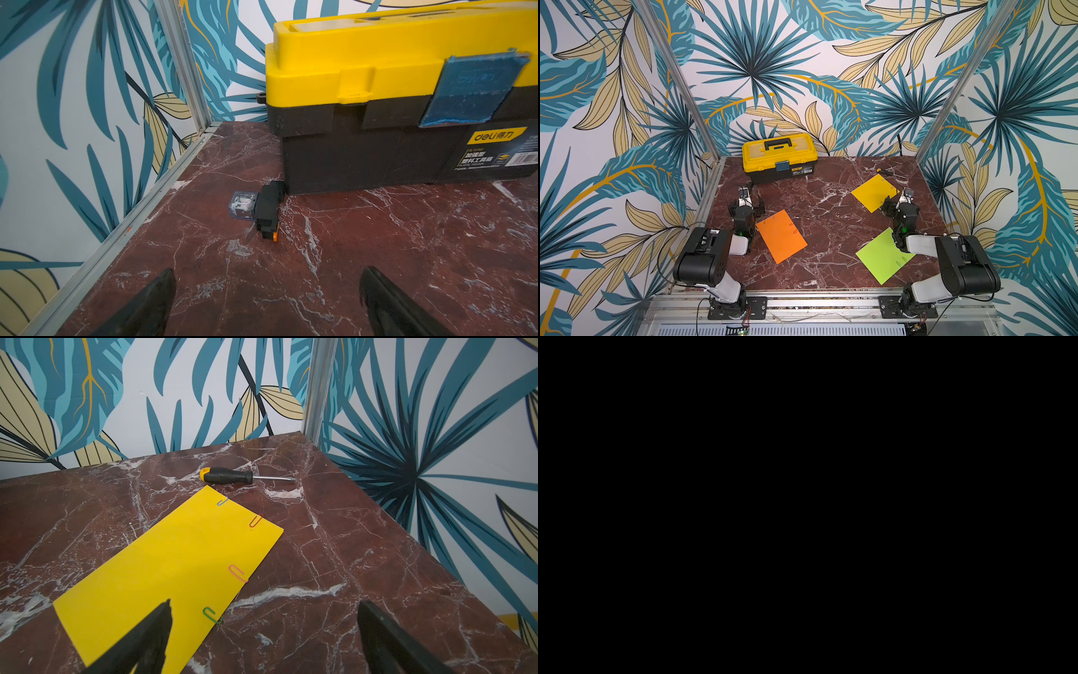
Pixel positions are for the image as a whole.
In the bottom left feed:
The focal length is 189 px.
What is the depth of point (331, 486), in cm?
32.8
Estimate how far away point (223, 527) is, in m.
0.263
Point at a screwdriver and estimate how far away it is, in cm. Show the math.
Pixel: (230, 475)
Edge pixels: (199, 474), (294, 480)
Apparent size = sqrt((294 - 199)**2 + (480 - 474)**2) = 95 px
Physical size ~ 16.1 cm
Distance from the camera = focal length * physical size / apparent size = 189 * 16.1 / 95 = 32.0 cm
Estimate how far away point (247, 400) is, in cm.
41.1
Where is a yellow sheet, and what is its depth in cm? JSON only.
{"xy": [163, 571], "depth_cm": 21.8}
